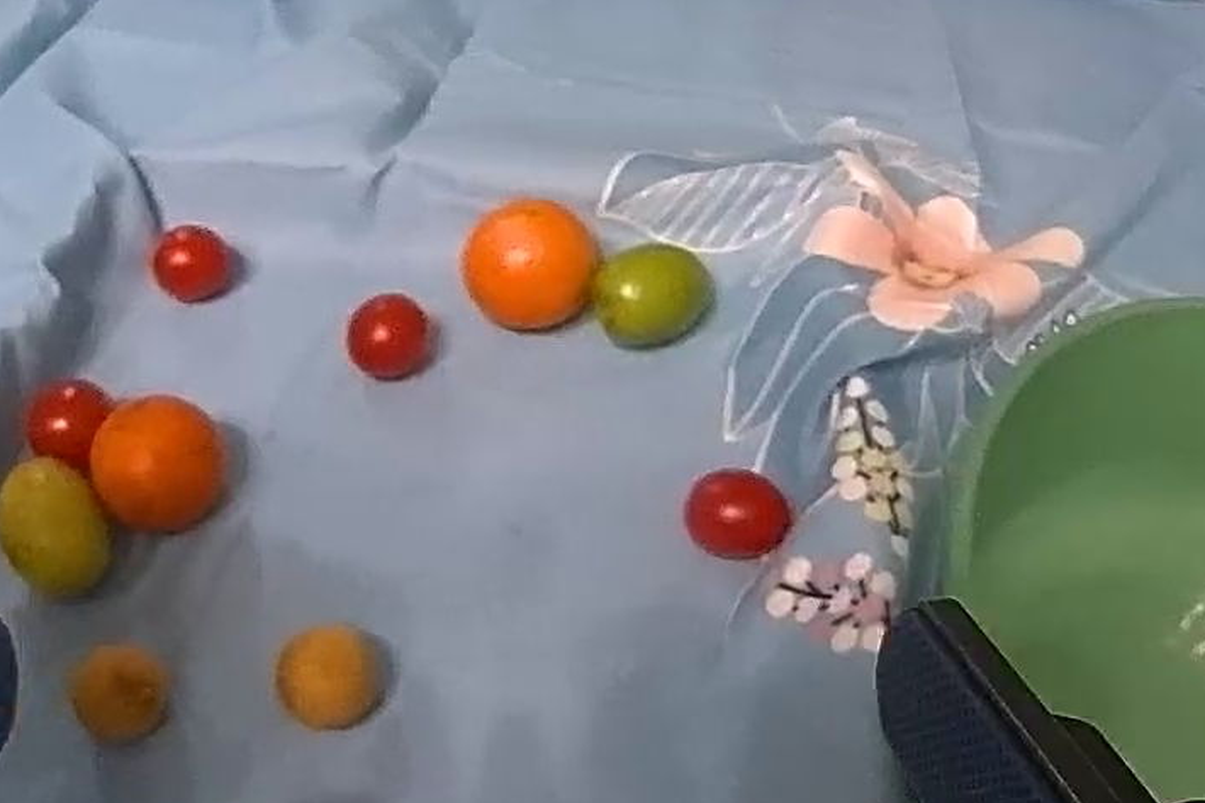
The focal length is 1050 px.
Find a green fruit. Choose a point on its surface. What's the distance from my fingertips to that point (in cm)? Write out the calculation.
Where the fingertips would meet: at (459, 593), depth ≈ 12.9 cm
Green fruit: at (649, 292), depth ≈ 34.2 cm
Ahead = object depth - fingertip depth = 34.2 - 12.9 = 21.3 cm
Right of the fingertips ≈ 6.4 cm
Down from the fingertips ≈ -4.1 cm
Distance = sqrt(ahead^2 + right^2 + down^2) = sqrt(21.3^2 + 6.4^2 + (-4.1)^2) = 22.6 cm
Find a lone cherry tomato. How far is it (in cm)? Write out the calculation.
Location: (739, 513)
Edges: (684, 515), (793, 515)
Size in pixels = 793 - 684 = 109 px
Real size ≈ 3.1 cm
Depth = focal length * real size / size in pixels = 1050 * 3.1 / 109 = 29.9 cm
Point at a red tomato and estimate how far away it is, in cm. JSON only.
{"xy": [68, 420], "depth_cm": 32.1}
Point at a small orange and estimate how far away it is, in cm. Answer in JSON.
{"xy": [530, 263], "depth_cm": 34.9}
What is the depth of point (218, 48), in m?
0.516
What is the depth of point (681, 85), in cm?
46.4
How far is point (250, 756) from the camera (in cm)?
25.7
